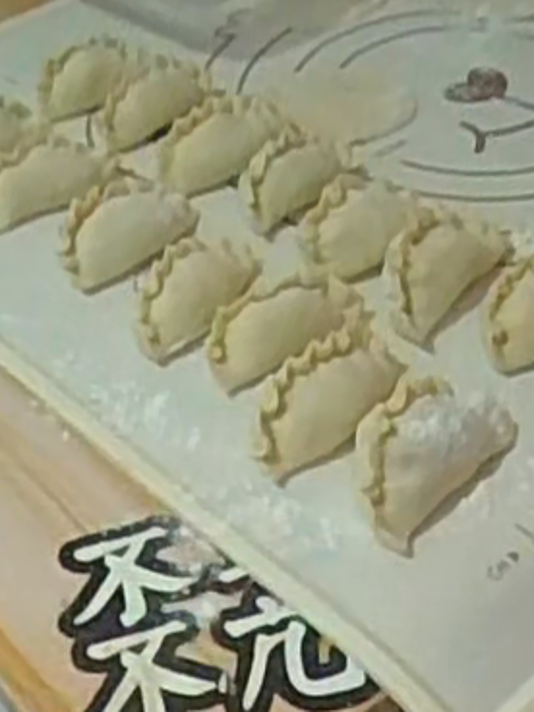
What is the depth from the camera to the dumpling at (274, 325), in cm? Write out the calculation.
Edge pixels: (213, 376), (352, 289)
Physical size across the view: about 5.3 cm
Size in pixels = sqrt((352 - 213)^2 + (376 - 289)^2) = 164 px
Focal length: about 1230 px
Depth = focal length * physical size / size in pixels = 1230 * 5.3 / 164 = 39.8 cm
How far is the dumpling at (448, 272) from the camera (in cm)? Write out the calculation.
Edge pixels: (495, 227), (397, 331)
Physical size across the view: about 4.8 cm
Size in pixels = sqrt((495 - 397)^2 + (331 - 227)^2) = 143 px
Depth = focal length * physical size / size in pixels = 1230 * 4.8 / 143 = 41.3 cm
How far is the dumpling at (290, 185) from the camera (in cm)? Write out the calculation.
Edge pixels: (250, 221), (338, 151)
Physical size across the view: about 4.1 cm
Size in pixels = sqrt((338 - 250)^2 + (221 - 151)^2) = 112 px
Depth = focal length * physical size / size in pixels = 1230 * 4.1 / 112 = 45.0 cm
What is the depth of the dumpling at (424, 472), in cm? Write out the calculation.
Edge pixels: (502, 404), (376, 534)
Physical size across the view: about 5.2 cm
Size in pixels = sqrt((502 - 376)^2 + (534 - 404)^2) = 181 px
Depth = focal length * physical size / size in pixels = 1230 * 5.2 / 181 = 35.3 cm
